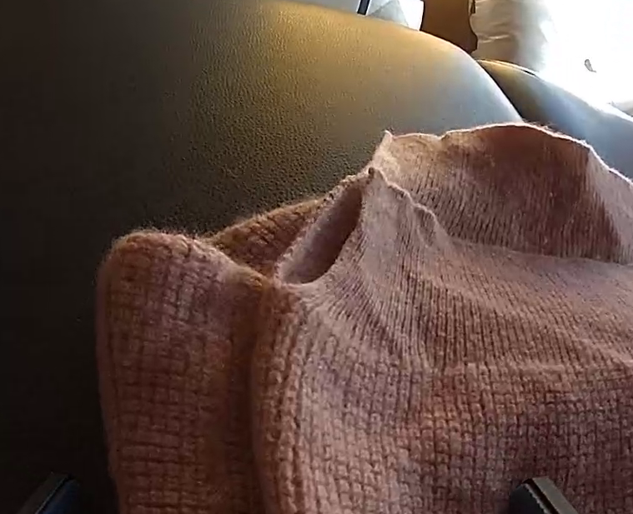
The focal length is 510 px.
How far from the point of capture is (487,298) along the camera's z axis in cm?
14.4

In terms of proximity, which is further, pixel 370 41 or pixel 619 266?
pixel 370 41

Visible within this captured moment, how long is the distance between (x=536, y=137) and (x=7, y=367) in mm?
194

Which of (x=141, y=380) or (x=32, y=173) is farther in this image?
(x=32, y=173)

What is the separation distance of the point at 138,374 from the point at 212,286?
25mm

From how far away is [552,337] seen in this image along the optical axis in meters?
0.135

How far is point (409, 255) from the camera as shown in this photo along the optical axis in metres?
0.143

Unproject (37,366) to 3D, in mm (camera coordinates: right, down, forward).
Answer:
(-71, 26, 115)

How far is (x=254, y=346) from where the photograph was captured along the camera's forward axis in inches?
4.09

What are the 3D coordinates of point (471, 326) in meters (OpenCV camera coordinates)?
(0.042, 0.018, 0.133)

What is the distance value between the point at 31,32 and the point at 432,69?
0.233 metres

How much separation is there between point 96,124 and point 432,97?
18.1 centimetres

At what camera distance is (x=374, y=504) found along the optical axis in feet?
0.291

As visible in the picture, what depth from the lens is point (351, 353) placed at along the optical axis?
0.361ft

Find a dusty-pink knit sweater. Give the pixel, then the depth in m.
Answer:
[476,411], 0.112 m

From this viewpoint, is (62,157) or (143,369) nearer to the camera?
(143,369)

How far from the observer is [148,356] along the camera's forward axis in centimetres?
9.8

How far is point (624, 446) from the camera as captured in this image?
0.111 meters
